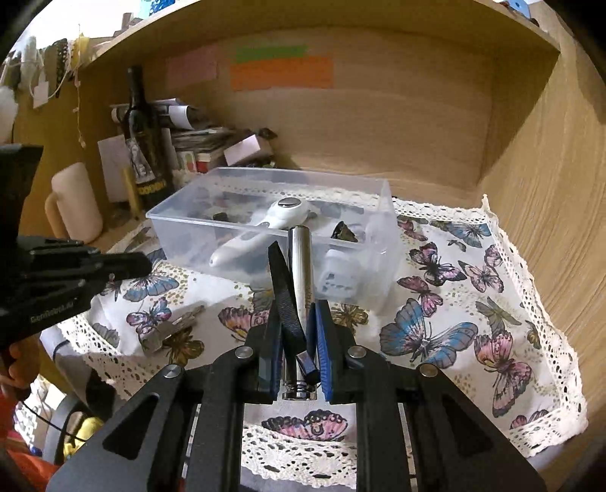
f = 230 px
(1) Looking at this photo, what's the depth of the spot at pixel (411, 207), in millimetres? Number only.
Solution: 366
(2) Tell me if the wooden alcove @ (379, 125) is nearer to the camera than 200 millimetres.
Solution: No.
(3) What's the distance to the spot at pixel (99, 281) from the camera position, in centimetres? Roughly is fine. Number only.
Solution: 11
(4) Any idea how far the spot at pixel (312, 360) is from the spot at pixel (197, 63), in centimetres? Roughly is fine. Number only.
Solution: 57
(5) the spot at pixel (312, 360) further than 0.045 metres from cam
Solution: Yes.
